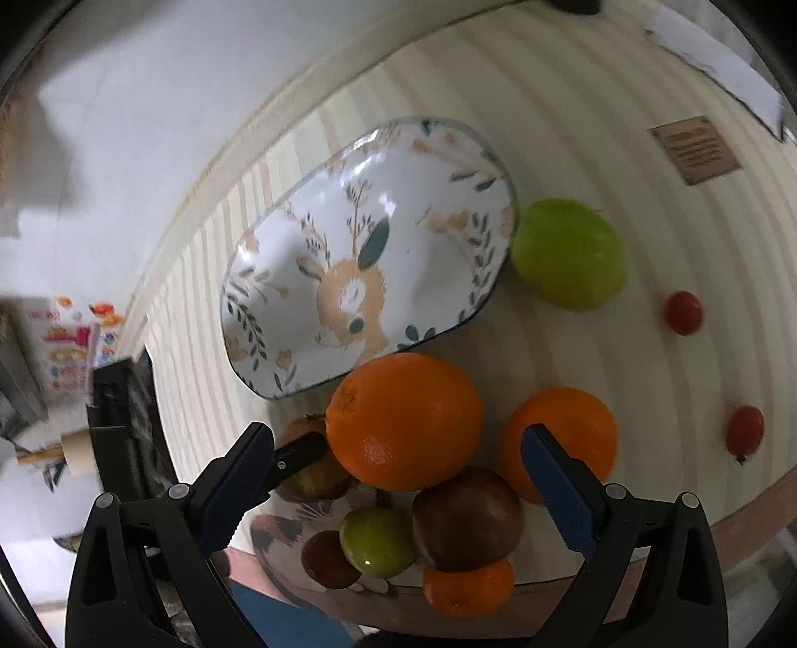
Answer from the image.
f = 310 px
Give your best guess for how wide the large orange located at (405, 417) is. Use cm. 7.8 cm
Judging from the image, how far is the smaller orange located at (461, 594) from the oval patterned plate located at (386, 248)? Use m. 0.234 m
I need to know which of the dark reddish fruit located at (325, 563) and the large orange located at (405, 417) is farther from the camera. the dark reddish fruit
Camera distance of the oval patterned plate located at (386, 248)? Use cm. 20.5 cm
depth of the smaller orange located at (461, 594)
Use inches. 5.4 in
